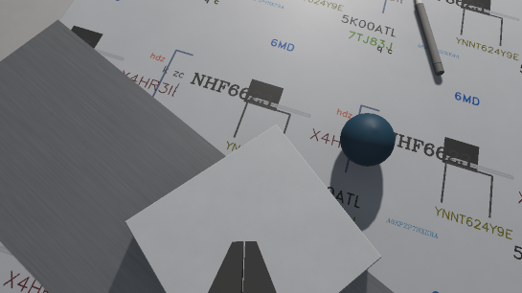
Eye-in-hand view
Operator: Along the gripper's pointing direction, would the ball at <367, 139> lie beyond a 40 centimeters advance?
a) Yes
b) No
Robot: b
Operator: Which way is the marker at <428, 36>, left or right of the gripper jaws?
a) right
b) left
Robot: a
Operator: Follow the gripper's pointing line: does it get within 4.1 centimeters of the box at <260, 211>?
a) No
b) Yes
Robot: a
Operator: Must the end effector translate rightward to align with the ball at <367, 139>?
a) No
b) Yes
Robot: b
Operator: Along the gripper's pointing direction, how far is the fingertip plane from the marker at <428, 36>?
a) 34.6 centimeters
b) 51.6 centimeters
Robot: a
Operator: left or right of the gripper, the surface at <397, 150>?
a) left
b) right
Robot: b
